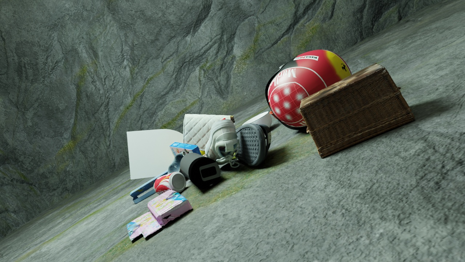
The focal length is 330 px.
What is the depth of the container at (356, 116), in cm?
68.2
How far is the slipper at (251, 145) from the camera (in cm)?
91.0
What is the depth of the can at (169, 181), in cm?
104.1
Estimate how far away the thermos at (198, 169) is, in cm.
99.0
